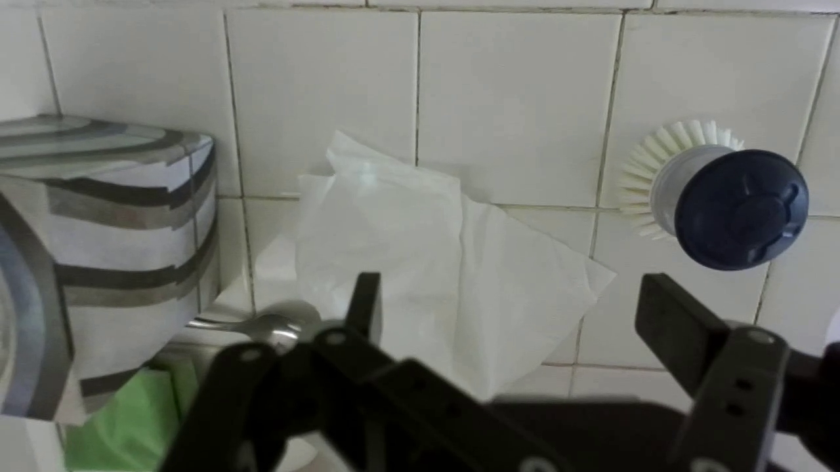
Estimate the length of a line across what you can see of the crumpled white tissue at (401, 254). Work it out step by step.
True size ≈ 19.8 cm
Edges: (300, 199), (562, 342)
Apparent size = √((562 - 300)² + (342 - 199)²) = 298 px
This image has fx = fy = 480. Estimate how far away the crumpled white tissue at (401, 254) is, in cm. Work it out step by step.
Depth = focal length · true size / apparent size = 480 · 19.8 / 298 = 31.9 cm
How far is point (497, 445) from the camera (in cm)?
7.4
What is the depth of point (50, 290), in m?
0.192
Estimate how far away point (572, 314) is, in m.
0.320
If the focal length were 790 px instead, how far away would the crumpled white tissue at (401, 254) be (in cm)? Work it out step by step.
Depth = focal length · true size / apparent size = 790 · 19.8 / 298 = 52.5 cm
